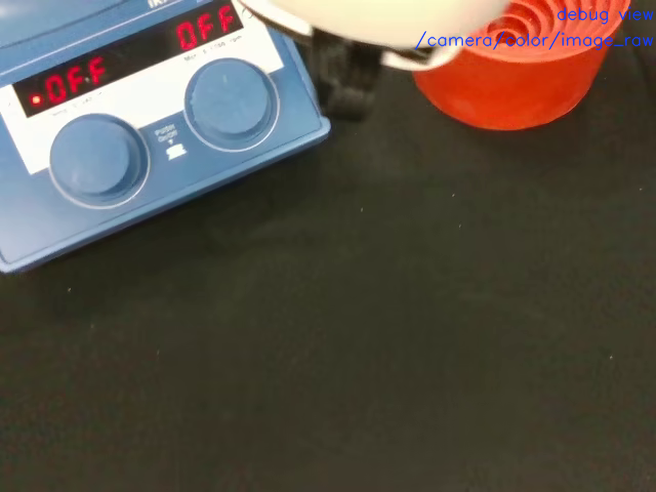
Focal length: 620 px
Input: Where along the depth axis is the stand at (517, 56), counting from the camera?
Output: 0.268 m
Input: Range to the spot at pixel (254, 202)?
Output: 0.306 m
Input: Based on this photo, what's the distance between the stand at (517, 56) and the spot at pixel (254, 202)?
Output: 0.136 m
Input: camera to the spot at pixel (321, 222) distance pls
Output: 0.302 m
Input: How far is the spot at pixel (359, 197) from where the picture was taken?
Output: 0.305 m
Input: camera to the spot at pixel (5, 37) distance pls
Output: 0.278 m
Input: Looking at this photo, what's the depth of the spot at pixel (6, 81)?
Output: 0.276 m
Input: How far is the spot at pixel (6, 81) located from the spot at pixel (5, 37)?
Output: 0.020 m
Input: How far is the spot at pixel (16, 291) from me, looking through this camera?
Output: 0.295 m
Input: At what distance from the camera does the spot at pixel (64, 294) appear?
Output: 0.294 m
